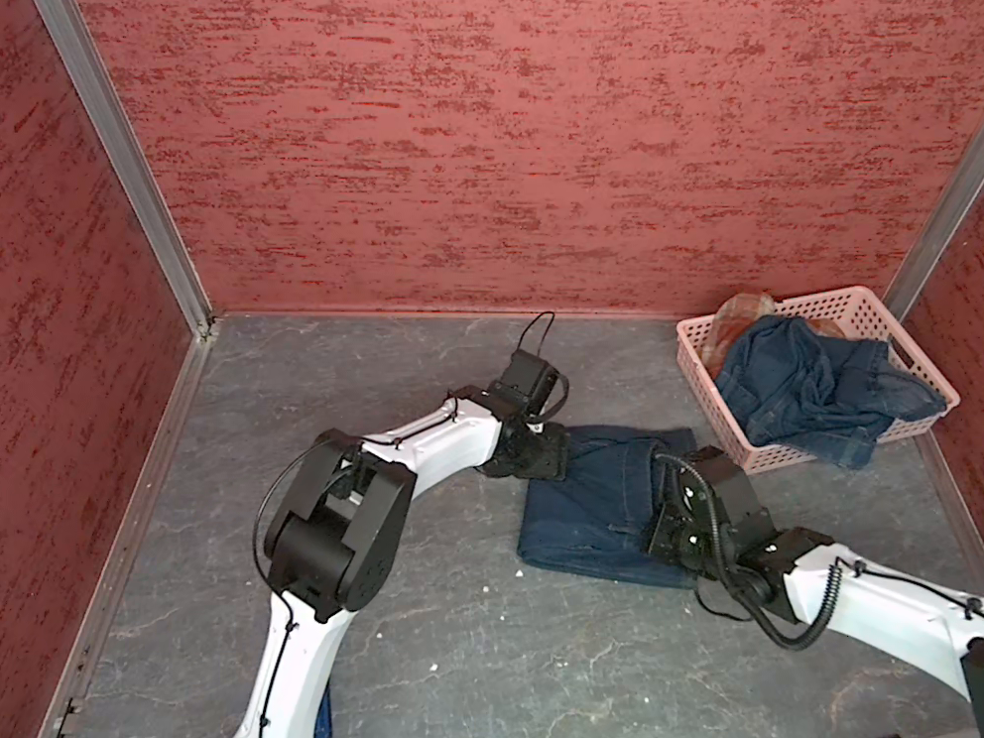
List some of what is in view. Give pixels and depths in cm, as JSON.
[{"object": "red cloth in basket", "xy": [741, 307], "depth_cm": 111.0}, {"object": "denim skirt in basket", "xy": [789, 382], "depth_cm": 104.0}, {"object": "pink perforated plastic basket", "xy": [862, 317], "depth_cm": 118.9}]
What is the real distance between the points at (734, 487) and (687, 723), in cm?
31.4
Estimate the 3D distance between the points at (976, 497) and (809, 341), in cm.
33.2
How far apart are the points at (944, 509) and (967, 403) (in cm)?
15.9
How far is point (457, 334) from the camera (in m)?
1.219
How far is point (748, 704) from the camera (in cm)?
84.3
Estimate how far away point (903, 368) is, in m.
1.123
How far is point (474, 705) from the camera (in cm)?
83.5
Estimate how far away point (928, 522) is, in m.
1.006
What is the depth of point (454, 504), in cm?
101.1
